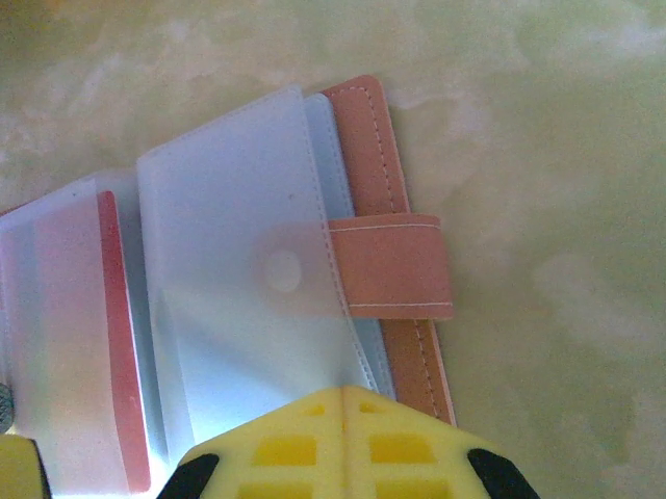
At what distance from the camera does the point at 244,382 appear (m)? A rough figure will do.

That's 0.10 m.

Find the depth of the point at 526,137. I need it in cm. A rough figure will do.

Approximately 9 cm.

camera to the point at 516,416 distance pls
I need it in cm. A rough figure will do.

Its depth is about 9 cm.

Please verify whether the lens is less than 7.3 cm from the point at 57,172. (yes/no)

no

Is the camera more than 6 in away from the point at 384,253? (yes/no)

no

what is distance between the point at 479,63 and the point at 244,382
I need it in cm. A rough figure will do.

Roughly 9 cm.

